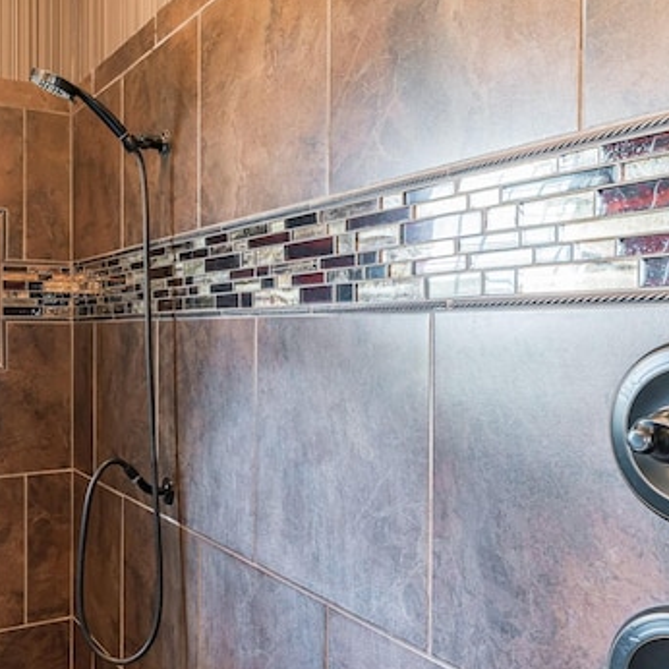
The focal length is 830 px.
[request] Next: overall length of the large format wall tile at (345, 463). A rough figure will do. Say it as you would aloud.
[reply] Forty centimetres.
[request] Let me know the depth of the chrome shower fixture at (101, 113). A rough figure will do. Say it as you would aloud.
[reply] One hundred fifty centimetres.
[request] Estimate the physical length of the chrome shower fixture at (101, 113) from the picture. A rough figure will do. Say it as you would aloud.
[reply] Twenty-eight centimetres.
